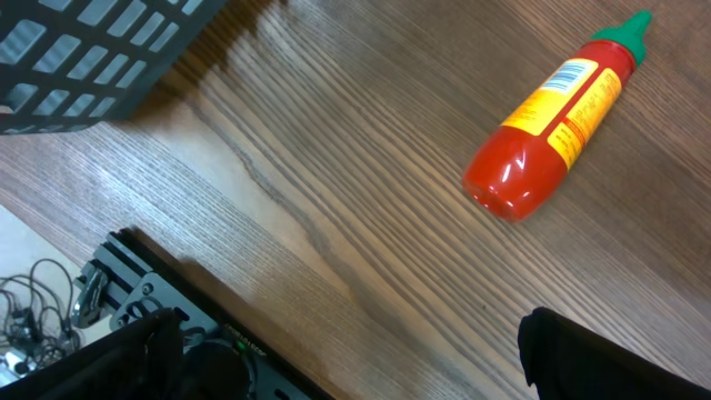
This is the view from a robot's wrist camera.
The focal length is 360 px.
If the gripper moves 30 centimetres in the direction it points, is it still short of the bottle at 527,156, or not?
no
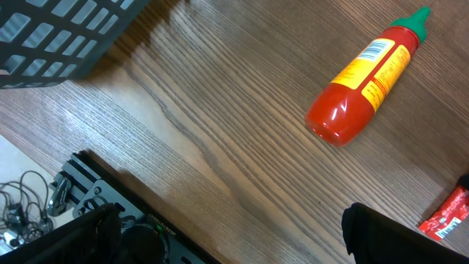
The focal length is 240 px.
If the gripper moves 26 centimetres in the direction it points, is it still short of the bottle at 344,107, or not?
no
